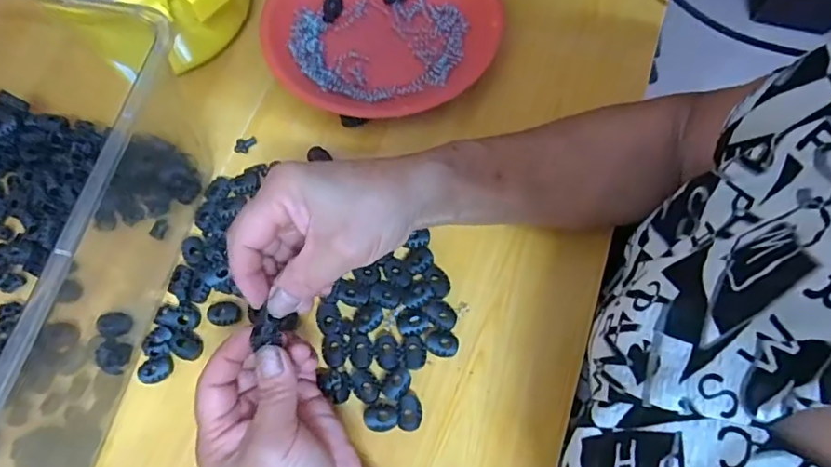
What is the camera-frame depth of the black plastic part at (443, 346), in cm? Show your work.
Edges: (425, 344), (458, 344)
True size across the line of sight ≈ 2.2 cm
Size in pixels = 458 - 425 = 33 px
Focal length ≈ 540 px
Distance = focal length × true size / size in pixels = 540 × 2.2 / 33 = 36.0 cm
